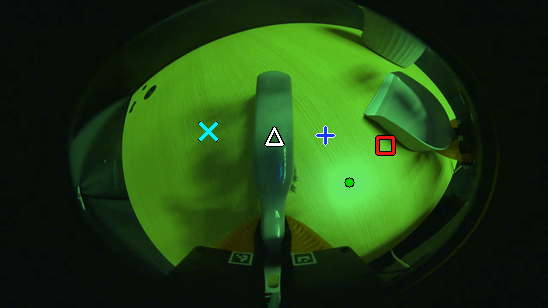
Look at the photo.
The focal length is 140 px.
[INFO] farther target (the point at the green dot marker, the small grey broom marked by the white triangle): the point at the green dot marker
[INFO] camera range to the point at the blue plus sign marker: 15.0 cm
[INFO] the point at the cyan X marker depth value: 15.6 cm
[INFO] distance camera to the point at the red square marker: 14.4 cm
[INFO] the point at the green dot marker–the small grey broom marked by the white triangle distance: 11.2 cm
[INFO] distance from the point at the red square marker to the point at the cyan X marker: 23.9 cm
